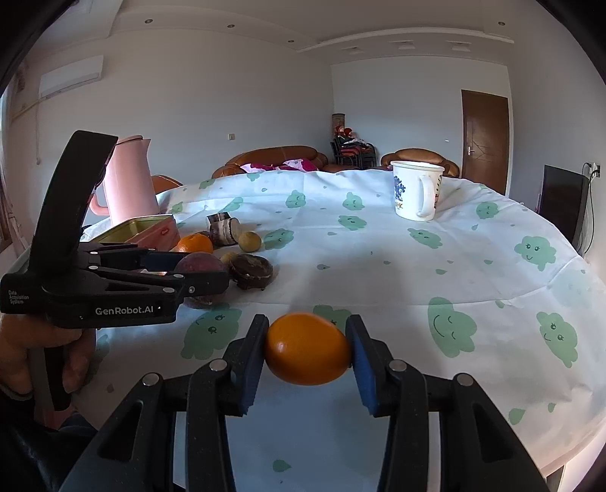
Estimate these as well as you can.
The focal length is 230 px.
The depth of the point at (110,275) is 105 millimetres.
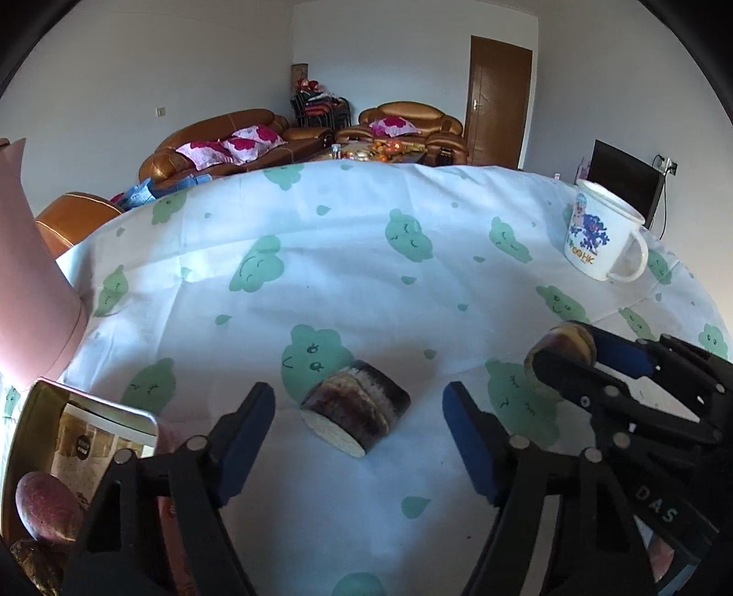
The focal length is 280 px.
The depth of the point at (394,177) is 274 millimetres.
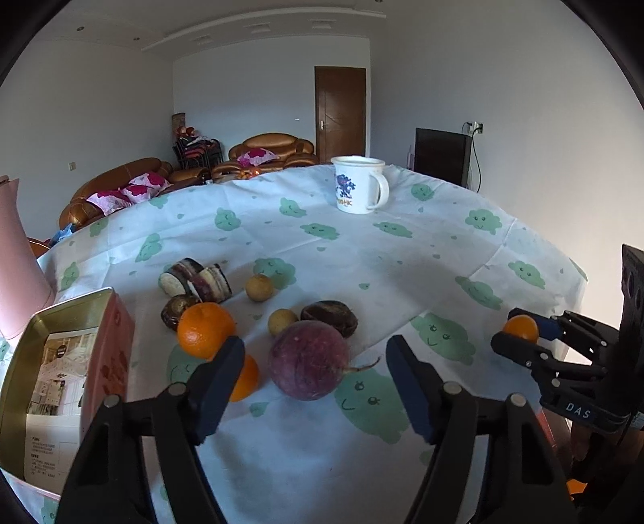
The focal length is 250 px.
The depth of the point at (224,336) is 173 millimetres.
